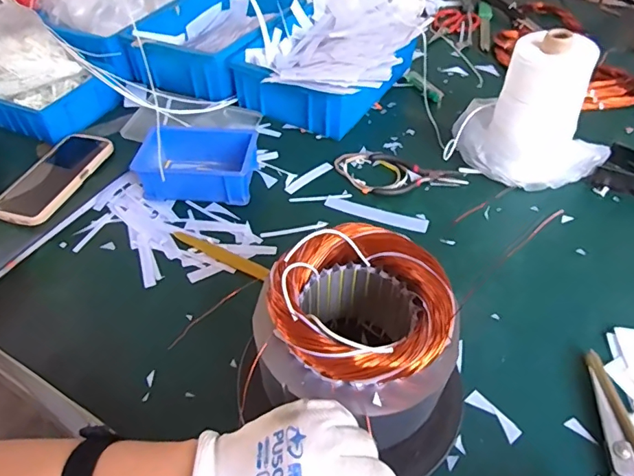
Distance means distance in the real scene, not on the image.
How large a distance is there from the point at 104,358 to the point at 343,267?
0.259m

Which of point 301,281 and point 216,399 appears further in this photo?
point 216,399

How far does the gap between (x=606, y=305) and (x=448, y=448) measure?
236 mm

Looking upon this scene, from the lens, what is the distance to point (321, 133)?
70.3cm

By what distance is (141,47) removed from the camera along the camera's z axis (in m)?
0.717

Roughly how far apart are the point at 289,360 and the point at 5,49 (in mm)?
652

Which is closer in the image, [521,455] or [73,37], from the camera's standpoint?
[521,455]

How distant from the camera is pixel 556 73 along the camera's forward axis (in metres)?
0.551

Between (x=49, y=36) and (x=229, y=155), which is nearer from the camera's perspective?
(x=229, y=155)

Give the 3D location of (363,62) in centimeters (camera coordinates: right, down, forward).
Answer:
(6.3, -24.2, 65.9)

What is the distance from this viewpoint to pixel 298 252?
34.9 centimetres

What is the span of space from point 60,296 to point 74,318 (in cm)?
4.0

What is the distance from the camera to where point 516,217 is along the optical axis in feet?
1.937

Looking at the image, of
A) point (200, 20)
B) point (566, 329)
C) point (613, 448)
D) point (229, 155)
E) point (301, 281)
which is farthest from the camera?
point (200, 20)

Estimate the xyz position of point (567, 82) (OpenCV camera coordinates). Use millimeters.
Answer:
(282, -176, 554)

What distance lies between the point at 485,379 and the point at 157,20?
30.08 inches

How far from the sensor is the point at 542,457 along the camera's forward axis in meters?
0.398

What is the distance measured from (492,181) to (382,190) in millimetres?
146

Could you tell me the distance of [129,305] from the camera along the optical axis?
50.1cm

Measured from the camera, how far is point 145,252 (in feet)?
1.801

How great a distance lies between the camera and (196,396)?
0.439 meters

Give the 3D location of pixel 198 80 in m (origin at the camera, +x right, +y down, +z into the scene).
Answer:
(-0.189, -0.248, 0.741)

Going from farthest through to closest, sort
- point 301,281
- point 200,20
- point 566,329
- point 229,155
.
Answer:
point 200,20
point 229,155
point 566,329
point 301,281
